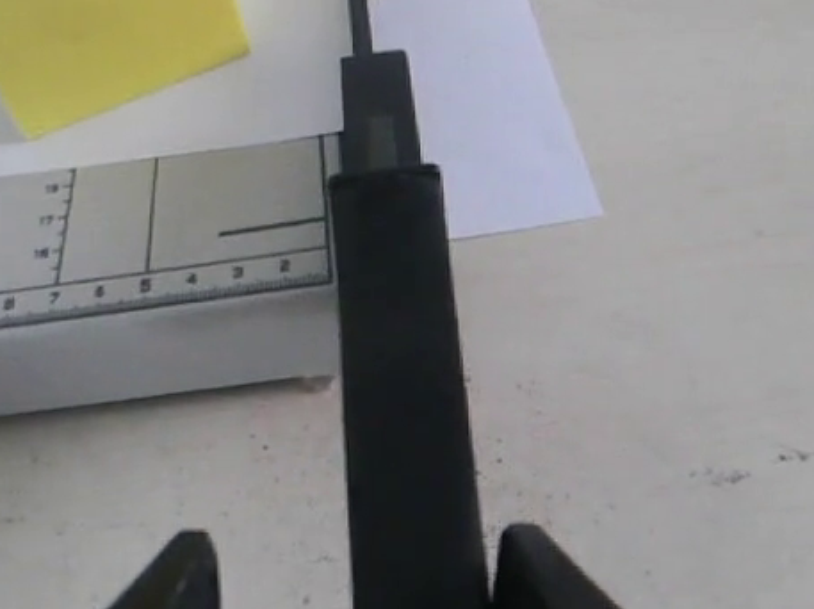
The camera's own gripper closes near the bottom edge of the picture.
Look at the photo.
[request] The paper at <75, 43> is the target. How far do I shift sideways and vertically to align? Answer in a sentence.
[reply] I'd say 6.2 centimeters left and 6.9 centimeters up.
